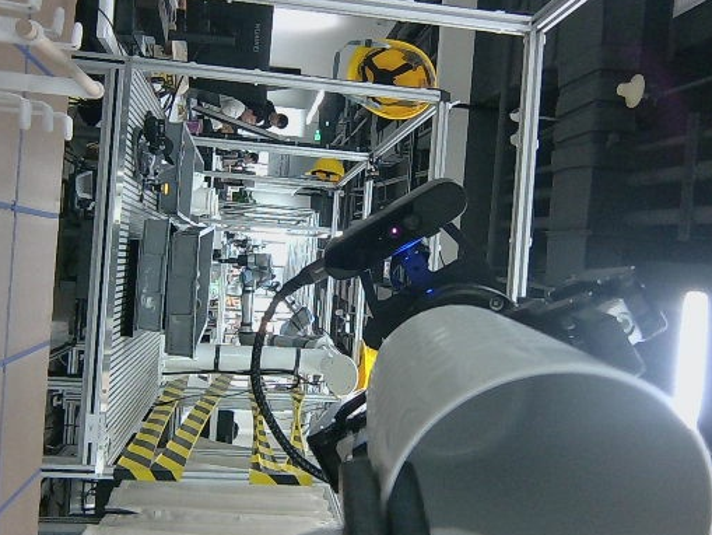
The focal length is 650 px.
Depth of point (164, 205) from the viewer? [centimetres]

230 cm

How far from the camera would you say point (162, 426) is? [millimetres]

2395 mm

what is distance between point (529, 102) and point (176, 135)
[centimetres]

140 cm

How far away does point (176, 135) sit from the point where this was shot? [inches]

92 in

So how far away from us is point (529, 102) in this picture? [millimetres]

1377 mm

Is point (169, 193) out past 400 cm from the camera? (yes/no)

no

